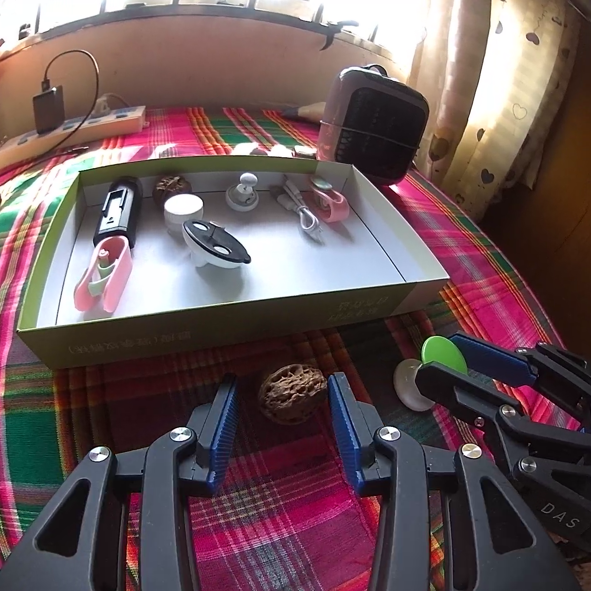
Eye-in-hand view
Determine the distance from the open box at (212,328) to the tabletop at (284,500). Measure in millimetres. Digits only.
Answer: 82
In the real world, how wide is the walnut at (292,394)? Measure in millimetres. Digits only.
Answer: 29
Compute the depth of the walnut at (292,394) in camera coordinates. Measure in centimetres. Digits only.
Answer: 10.7
